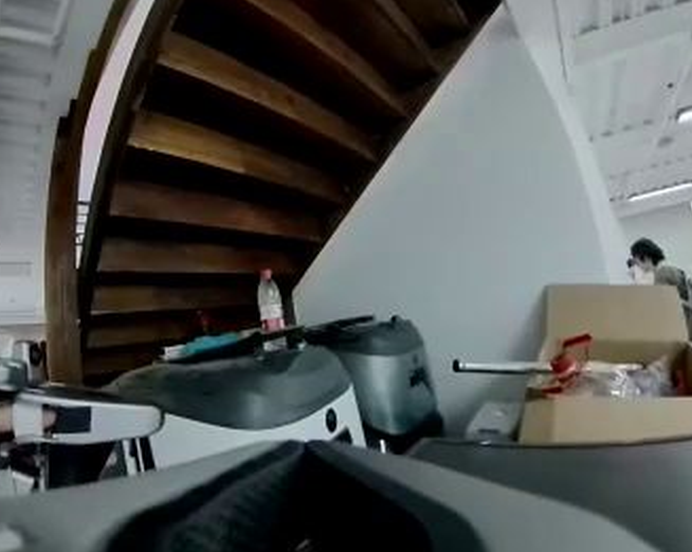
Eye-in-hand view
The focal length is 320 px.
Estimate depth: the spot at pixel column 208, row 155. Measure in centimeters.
110.0 cm
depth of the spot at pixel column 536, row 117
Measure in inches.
53.2 in
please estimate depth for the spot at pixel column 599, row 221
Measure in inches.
50.0 in
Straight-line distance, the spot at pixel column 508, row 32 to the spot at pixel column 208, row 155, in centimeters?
161.6 cm
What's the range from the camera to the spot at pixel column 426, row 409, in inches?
50.0 in
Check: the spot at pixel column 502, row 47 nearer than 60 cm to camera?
No
